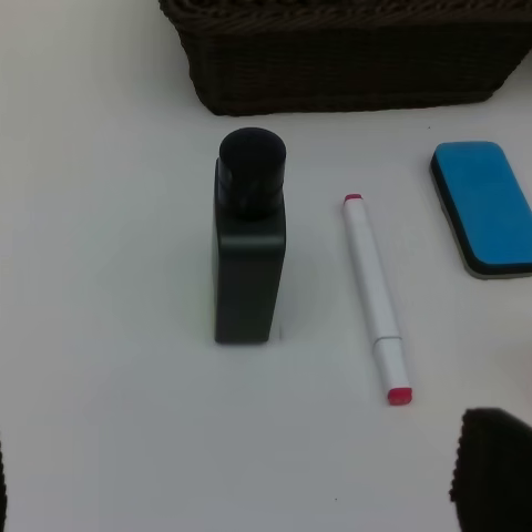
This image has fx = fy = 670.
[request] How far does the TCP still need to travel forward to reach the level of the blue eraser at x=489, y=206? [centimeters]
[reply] That'd be 33.8 cm.
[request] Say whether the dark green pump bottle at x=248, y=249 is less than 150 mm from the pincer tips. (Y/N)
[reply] N
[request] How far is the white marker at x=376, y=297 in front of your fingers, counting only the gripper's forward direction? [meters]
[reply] 0.277 m in the pointing direction.
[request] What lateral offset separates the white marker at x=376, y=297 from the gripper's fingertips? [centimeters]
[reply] 10.2 cm right to line up with the white marker at x=376, y=297.
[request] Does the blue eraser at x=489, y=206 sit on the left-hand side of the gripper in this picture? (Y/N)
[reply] N
